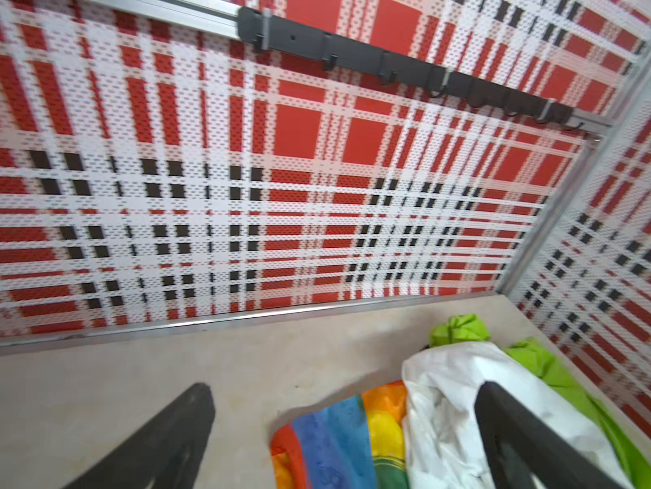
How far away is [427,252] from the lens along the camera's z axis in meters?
0.68

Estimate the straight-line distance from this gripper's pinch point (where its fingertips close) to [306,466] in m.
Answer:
0.34

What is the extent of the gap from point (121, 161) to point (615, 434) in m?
0.78

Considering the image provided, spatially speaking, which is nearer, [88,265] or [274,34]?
[274,34]

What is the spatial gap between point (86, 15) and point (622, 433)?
32.90 inches

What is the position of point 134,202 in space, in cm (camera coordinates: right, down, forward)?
(-27.8, -5.7, 41.8)

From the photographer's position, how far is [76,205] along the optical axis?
15.66 inches

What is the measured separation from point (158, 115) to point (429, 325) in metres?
0.62

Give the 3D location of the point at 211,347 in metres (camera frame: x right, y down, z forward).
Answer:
(-0.199, 0.170, 0.496)

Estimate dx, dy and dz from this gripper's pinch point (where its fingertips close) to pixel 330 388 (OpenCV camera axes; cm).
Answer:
(0.5, 18.0, 37.5)

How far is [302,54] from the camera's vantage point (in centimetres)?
32.8

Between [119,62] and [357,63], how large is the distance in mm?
275

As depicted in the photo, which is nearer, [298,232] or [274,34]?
[274,34]

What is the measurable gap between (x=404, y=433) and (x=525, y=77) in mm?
582

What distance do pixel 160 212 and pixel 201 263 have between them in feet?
0.37

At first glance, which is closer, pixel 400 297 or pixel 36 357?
pixel 36 357

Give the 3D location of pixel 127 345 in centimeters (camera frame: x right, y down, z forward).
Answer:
(-32.6, 15.7, 47.7)

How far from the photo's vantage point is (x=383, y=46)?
0.38 metres

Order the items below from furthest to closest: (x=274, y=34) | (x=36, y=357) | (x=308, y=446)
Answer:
(x=36, y=357) → (x=308, y=446) → (x=274, y=34)

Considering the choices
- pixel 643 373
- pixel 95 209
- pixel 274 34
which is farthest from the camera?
pixel 643 373

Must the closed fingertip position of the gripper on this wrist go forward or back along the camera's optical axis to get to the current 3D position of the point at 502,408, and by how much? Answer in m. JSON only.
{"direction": "back", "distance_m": 0.020}

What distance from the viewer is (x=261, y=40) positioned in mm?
311

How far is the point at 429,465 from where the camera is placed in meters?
0.32

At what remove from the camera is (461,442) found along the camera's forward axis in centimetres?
31.2

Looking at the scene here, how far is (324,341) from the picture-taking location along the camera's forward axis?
1.794 ft

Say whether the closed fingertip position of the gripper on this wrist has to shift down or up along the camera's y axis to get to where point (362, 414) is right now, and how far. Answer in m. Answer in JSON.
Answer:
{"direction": "down", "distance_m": 0.179}

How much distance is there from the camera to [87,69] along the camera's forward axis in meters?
0.32
